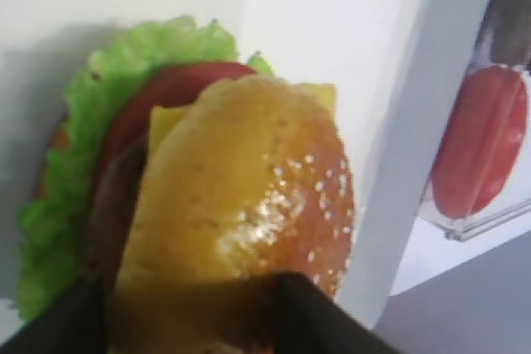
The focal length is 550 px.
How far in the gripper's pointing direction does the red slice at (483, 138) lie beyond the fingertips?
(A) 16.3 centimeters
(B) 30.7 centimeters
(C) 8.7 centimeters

(A) 16.3 centimeters

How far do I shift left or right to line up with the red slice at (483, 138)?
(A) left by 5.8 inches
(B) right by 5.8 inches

(B) right by 5.8 inches

